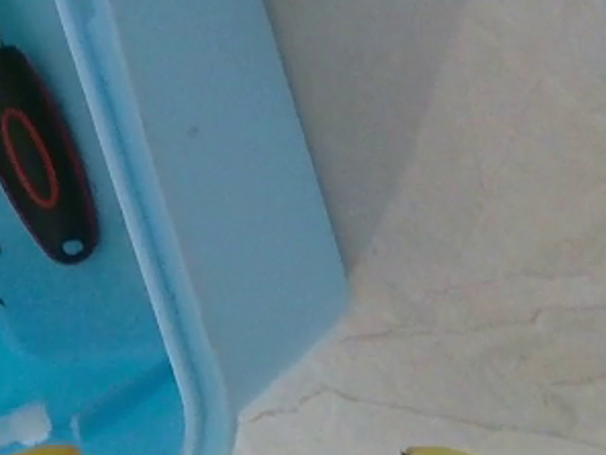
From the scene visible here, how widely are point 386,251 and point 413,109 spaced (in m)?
0.036

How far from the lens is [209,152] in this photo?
155 millimetres

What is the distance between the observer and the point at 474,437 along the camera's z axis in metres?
0.198

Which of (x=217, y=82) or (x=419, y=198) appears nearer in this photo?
(x=217, y=82)

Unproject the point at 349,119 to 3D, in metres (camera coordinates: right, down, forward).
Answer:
(0.011, -0.026, 0.192)

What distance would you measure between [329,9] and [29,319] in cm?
14.8

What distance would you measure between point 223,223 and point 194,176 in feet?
0.039

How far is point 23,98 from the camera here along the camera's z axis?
22.3 cm

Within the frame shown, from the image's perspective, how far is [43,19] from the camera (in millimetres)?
228

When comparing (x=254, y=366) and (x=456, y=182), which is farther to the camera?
(x=456, y=182)

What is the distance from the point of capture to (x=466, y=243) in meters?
0.187

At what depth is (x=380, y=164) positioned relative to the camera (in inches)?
7.53

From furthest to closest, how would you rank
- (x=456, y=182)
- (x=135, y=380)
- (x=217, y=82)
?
(x=135, y=380) > (x=456, y=182) > (x=217, y=82)

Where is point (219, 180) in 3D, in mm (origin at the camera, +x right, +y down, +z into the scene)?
(-16, -9, 156)

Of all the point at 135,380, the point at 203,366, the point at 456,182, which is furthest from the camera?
the point at 135,380

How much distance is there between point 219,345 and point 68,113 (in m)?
0.119

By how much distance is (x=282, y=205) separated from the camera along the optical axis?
0.179m

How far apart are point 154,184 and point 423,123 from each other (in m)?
0.072

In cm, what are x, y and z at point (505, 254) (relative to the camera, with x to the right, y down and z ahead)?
(4.4, 0.6, 18.3)

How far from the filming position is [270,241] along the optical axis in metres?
0.171

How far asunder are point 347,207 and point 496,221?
1.42 inches

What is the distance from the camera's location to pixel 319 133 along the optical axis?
19.7 cm

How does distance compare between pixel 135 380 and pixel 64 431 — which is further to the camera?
pixel 135 380
